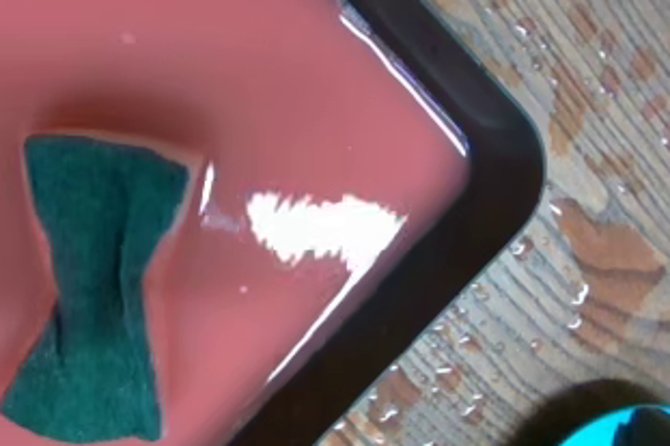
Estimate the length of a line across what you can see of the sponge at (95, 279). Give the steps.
Physical size ≈ 9.0 cm
Endpoints: (80, 443), (108, 143)
Size in the image = √((108 - 80)² + (443 - 143)²) = 301 px
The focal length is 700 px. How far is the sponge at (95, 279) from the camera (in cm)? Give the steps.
Depth = focal length × physical size / size in the image = 700 × 9.0 / 301 = 20.9 cm
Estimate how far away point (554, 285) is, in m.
0.26
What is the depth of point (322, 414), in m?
0.21
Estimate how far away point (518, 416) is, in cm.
26.5
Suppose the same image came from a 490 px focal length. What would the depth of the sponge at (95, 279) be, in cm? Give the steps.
Depth = focal length × physical size / size in the image = 490 × 9.0 / 301 = 14.7 cm
